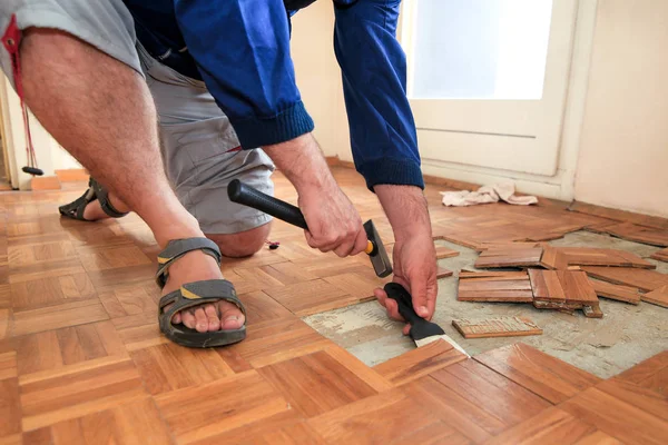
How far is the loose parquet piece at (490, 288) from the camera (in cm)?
87.7
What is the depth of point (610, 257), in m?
1.057
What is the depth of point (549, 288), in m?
0.853
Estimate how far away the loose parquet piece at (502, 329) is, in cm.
73.5
